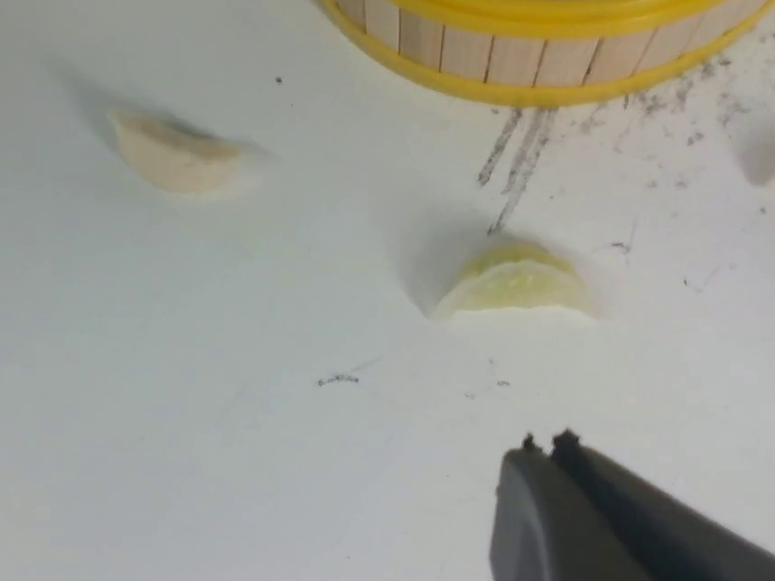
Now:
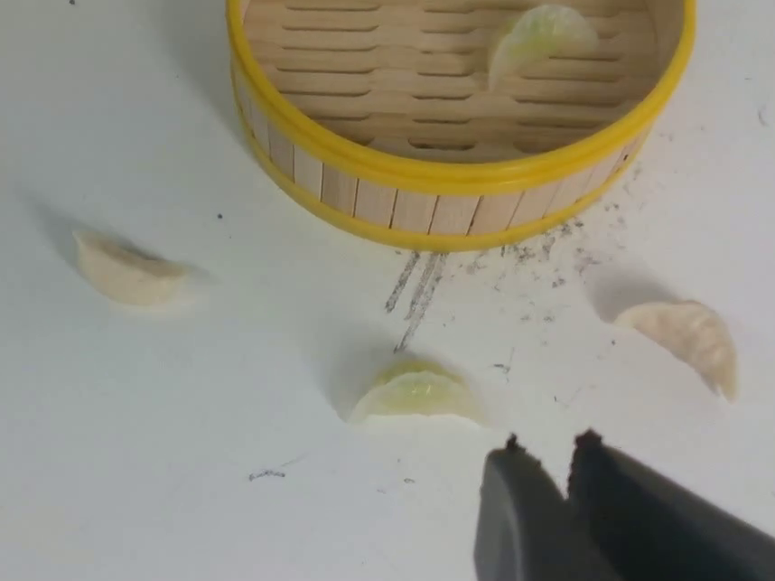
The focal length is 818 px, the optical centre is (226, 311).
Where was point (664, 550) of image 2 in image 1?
on the gripper
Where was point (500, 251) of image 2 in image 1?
[623, 102]
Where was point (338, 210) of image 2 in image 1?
[420, 63]
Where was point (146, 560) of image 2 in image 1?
[211, 474]
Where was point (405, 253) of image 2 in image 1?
[503, 111]
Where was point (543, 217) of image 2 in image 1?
[679, 57]
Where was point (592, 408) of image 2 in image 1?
[730, 293]
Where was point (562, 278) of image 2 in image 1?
[700, 133]
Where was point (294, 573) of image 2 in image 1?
[373, 488]
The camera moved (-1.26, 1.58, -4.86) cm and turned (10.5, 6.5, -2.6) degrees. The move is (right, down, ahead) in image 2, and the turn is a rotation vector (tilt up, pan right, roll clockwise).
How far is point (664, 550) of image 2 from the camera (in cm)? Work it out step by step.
Same point in image 1: it moves with the camera, so can't triangulate
Depth by eye: about 8.6 cm
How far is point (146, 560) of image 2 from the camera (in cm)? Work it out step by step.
Same point in image 1: (211, 474)
Lens distortion: small
Corrected for the turn = (211, 474) rotated by (-10.5, -6.5, 2.6) degrees = (102, 637)
Disparity in y = 637 - 560 = 77 px
Pixels from centre = 637 - 311 = 326 px
Depth = (focal length * move down - pixels from centre * move ahead) / disparity = (818 * 1.58 - 326 * (-4.86)) / 77 = (1292.44 - (-1584.36)) / 77 = 2876.8 / 77 = 37.4 cm
